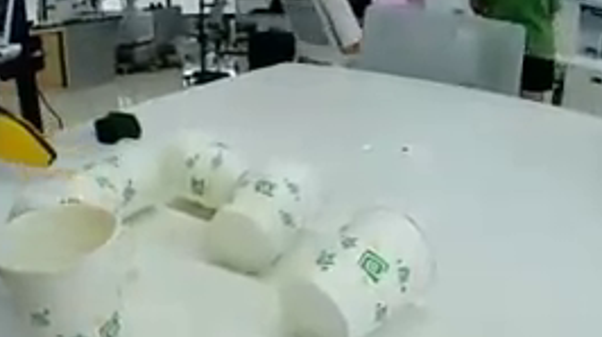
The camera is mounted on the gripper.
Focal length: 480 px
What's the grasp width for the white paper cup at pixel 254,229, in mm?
53 millimeters

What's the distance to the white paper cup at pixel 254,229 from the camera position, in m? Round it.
0.33 meters

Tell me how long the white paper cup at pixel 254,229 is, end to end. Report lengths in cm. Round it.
10 centimeters

